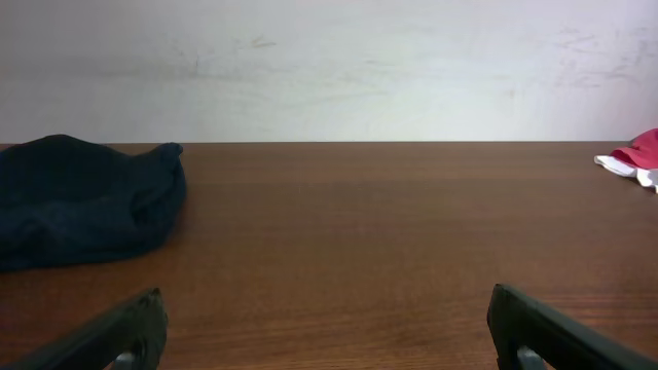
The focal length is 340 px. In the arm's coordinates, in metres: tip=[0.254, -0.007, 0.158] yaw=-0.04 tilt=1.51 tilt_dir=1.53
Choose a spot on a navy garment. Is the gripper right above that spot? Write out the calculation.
Navy garment: at (72, 219)
Going straight down, the gripper lands: below the picture
Offset right in the picture ≈ -0.231 m
Offset up in the picture ≈ 0.182 m
Picture right, in the arm's axes = (cos(yaw), sin(yaw)) = (cos(-0.04), sin(-0.04)) = (0.999, -0.040)
Picture up, in the arm's axes = (-sin(yaw), cos(yaw)) = (0.040, 0.999)
Move = offset right * picture right + offset up * picture up = -0.231 * (0.999, -0.040) + 0.182 * (0.040, 0.999) = (-0.223, 0.191) m
Goal = tip + move = (0.254, -0.007) + (-0.223, 0.191) = (0.031, 0.184) m
Distance to move = sqrt((-0.223)^2 + 0.191^2) = 0.294 m
Lined up (within 0.02 m)? 0.294 >= 0.02, so no
